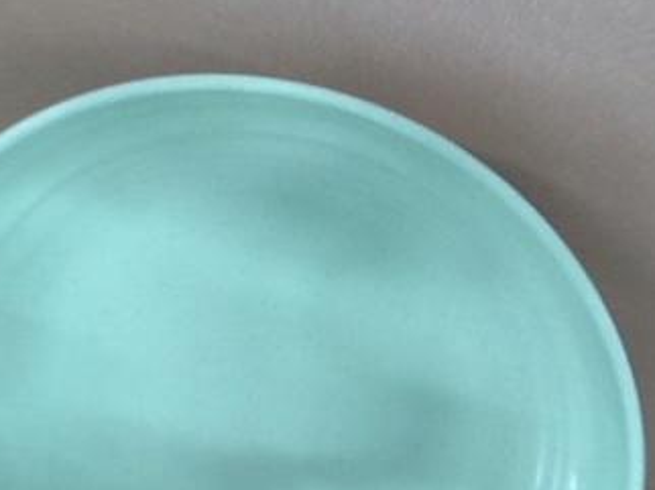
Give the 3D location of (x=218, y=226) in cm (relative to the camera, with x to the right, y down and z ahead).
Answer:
(-2.7, -0.4, 20.0)

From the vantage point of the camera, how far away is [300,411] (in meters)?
0.21

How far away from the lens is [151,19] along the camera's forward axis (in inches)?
7.64

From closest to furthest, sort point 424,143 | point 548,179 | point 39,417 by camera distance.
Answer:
point 424,143 < point 548,179 < point 39,417

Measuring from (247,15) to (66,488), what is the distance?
0.14 metres

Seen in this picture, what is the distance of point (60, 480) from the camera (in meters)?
0.22

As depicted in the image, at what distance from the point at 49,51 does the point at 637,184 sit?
14.8cm

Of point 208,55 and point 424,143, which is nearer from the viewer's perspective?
point 424,143

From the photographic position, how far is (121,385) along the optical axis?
0.21 meters

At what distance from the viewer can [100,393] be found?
21.6 centimetres

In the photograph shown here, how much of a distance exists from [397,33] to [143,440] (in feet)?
0.42

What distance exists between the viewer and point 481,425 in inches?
8.10

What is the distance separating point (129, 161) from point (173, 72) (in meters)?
0.03

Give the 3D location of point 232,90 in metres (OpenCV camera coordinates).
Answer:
(-0.020, -0.033, 0.173)

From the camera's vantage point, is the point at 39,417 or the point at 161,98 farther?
the point at 39,417

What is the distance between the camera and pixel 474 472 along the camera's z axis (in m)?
0.21

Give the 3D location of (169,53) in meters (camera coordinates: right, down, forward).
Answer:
(-0.039, -0.047, 0.196)

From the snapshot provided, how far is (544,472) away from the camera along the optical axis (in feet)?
0.66

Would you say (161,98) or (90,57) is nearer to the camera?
(161,98)

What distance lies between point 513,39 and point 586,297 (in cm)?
6.2

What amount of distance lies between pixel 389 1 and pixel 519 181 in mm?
53

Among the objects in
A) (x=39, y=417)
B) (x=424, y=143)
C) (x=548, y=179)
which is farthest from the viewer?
(x=39, y=417)

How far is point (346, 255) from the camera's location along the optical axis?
199 millimetres
